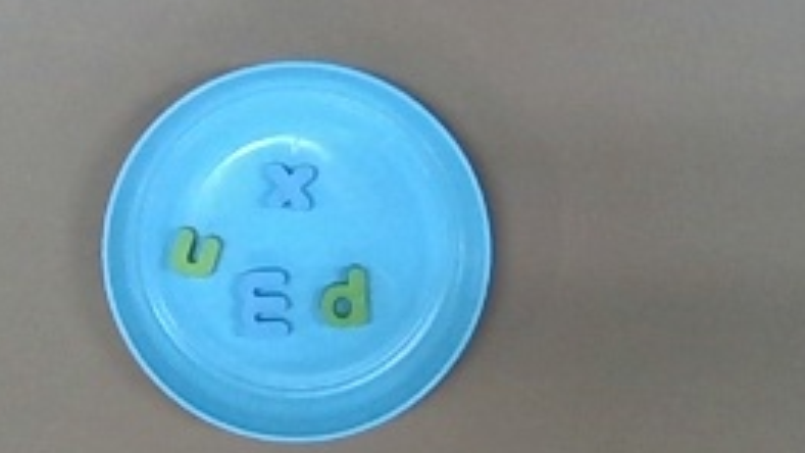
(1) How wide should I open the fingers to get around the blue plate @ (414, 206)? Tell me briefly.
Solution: The width across the blue plate @ (414, 206) works out to 20.1 centimeters.
